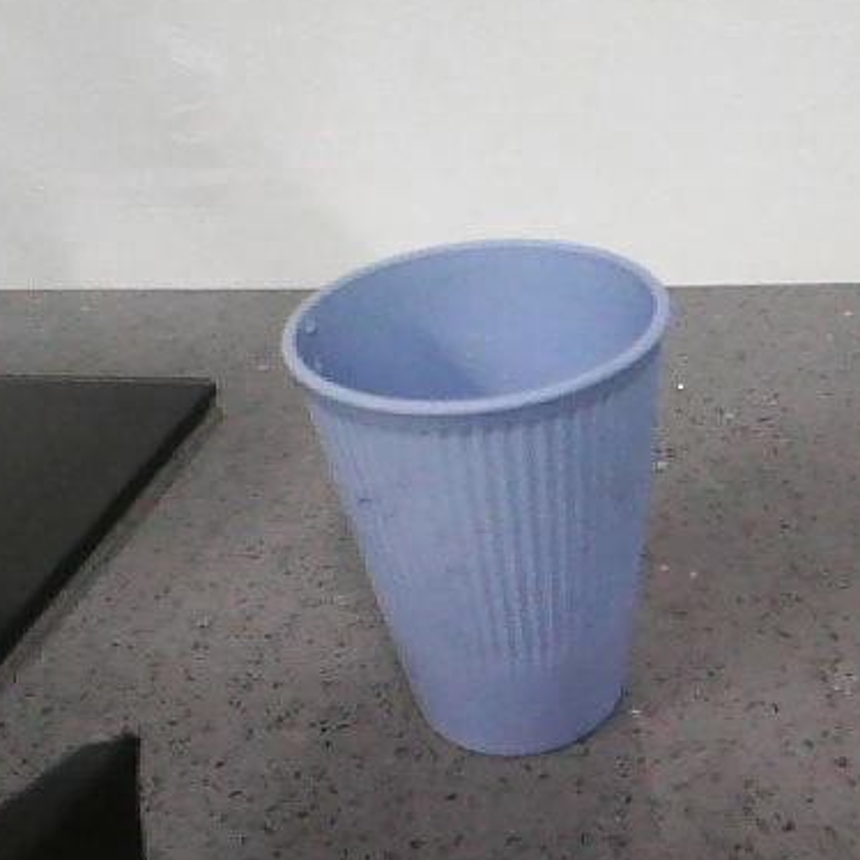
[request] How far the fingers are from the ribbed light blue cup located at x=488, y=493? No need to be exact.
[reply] about 10 centimetres
